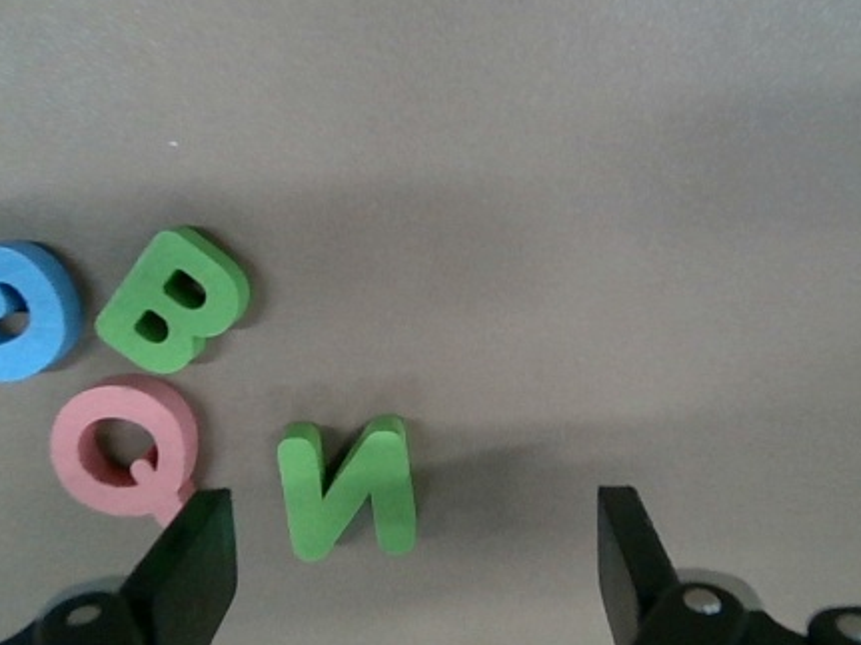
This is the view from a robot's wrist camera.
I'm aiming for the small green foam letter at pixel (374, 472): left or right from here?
left

